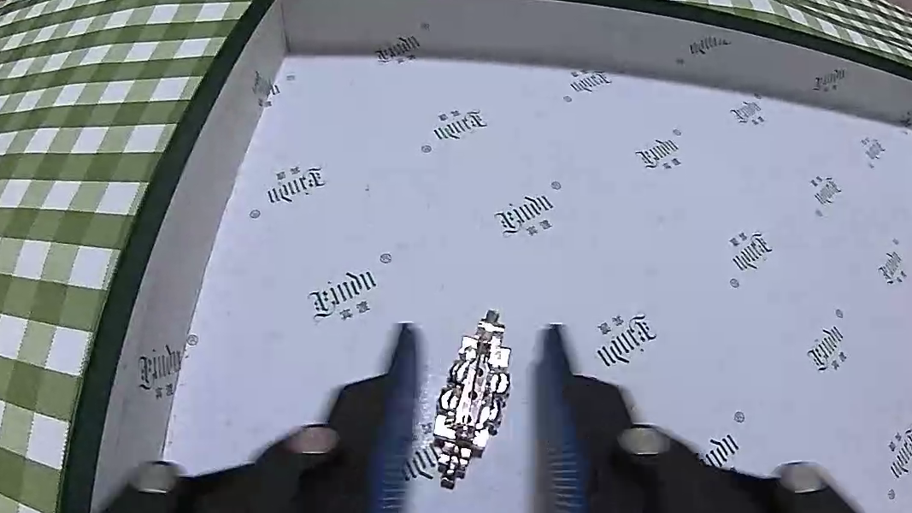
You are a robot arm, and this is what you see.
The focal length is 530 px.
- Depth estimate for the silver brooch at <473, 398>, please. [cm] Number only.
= 12
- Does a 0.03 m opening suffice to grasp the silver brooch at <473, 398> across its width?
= yes
